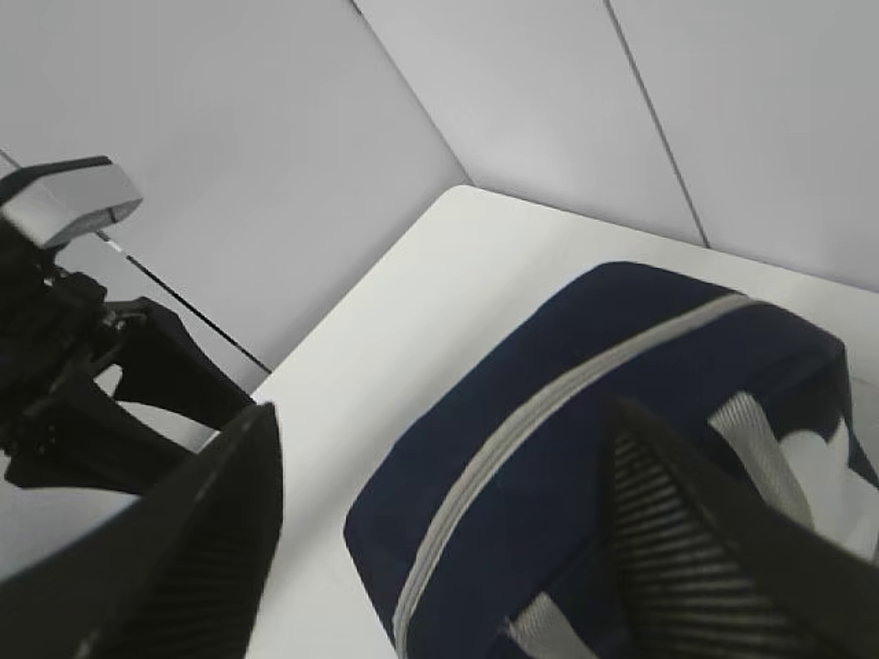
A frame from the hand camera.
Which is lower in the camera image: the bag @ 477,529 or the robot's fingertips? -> In the camera image, the bag @ 477,529 appears lower than the robot's fingertips.
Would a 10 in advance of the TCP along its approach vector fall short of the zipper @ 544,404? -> no
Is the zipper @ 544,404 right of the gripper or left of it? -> Right, no doubt.
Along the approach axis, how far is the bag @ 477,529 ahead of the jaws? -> 0.123 m from the fingertips.
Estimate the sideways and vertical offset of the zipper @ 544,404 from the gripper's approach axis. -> The gripper should go 0.052 m right and 0.094 m down.
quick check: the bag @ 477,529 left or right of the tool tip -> Easy: right.
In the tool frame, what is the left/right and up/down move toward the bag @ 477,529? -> The in-plane displacement from the gripper axis to the bag @ 477,529 amounts to 0.019 m right and 0.133 m down.
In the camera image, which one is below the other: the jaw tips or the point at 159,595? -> The point at 159,595 appears below the jaw tips in the camera image.
